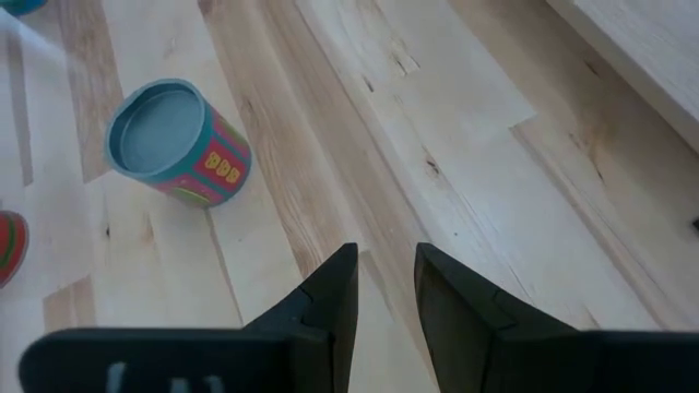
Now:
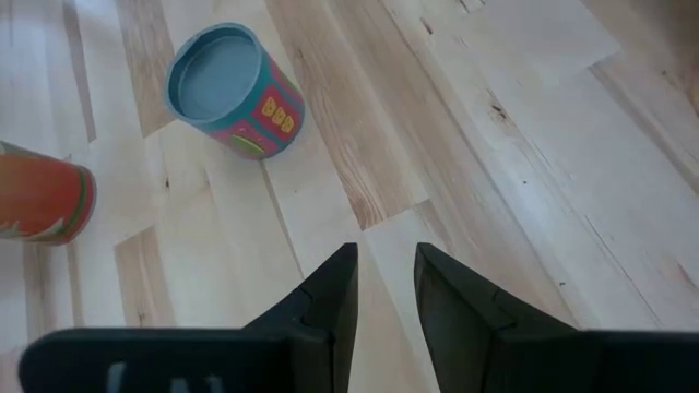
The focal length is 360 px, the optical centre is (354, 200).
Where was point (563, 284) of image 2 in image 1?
hidden
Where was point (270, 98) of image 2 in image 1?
[213, 152]
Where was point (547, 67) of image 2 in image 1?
[475, 126]
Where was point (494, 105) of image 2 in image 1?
[428, 160]
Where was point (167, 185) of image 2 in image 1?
[107, 233]
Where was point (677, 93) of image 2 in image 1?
[582, 154]
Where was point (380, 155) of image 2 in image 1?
[323, 206]
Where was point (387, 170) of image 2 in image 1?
[329, 221]
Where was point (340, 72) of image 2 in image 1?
[286, 124]
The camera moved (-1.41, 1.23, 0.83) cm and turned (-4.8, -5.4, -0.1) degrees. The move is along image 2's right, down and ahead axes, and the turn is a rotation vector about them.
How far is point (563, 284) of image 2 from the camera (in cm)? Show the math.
Same point in image 1: hidden, so can't triangulate
Depth ~ 17.5 cm
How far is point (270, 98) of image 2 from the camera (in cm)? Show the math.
Same point in image 1: (213, 152)
Lens distortion: small
Corrected for the turn = (213, 152) rotated by (4.8, 5.4, 0.1) degrees = (249, 123)
Shift in y = 123 - 98 = 25 px
Pixels from centre = 123 - 200 = -77 px
Depth = (focal length * move down - pixels from centre * move ahead) / shift = (360 * 1.23 - (-77) * 0.83) / 25 = (442.8 - (-63.91)) / 25 = 506.71 / 25 = 20.3 cm
